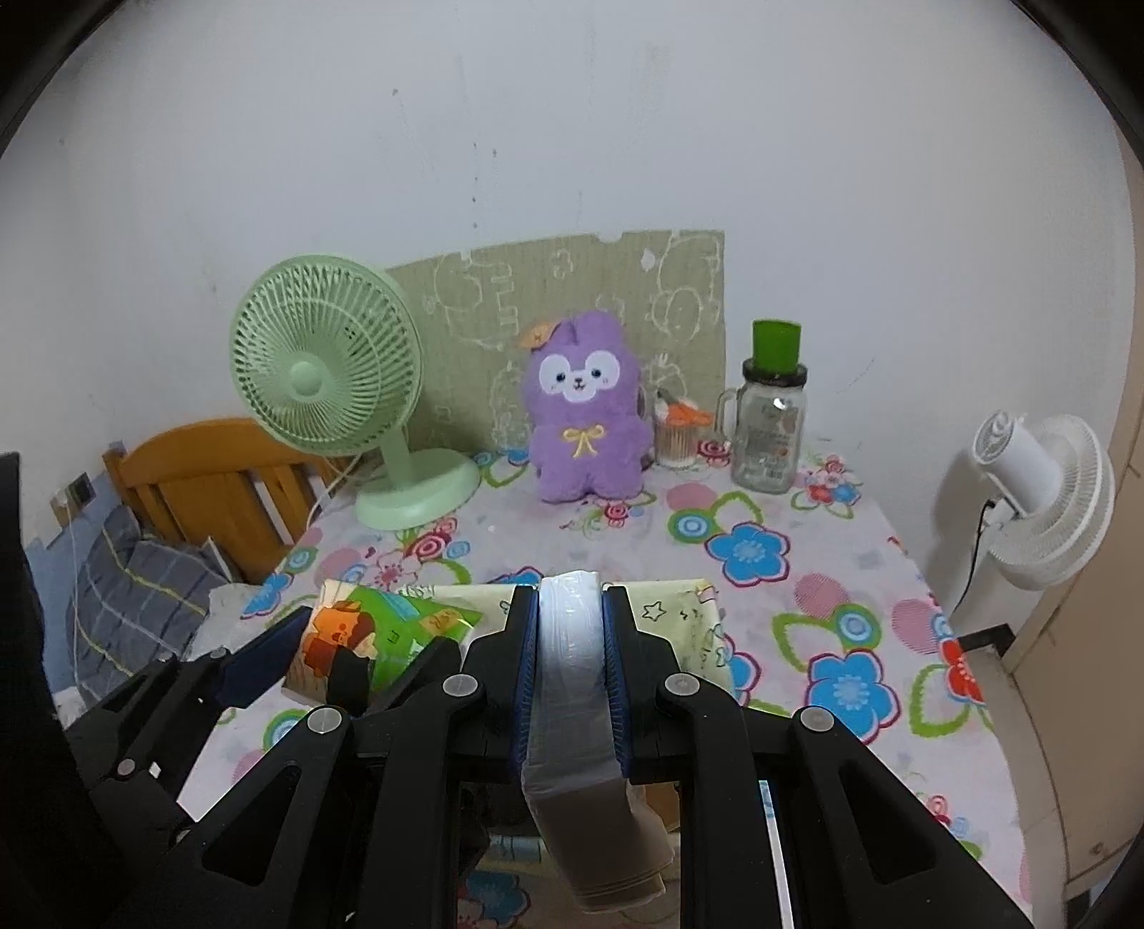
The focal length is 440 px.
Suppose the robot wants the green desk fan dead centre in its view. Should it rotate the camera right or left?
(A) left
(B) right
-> A
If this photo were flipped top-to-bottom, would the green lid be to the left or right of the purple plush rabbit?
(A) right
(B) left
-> A
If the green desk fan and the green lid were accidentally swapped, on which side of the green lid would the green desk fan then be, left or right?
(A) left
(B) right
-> B
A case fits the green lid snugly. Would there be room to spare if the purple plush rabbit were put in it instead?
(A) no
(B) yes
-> A
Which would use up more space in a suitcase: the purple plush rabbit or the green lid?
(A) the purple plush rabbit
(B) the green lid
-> A
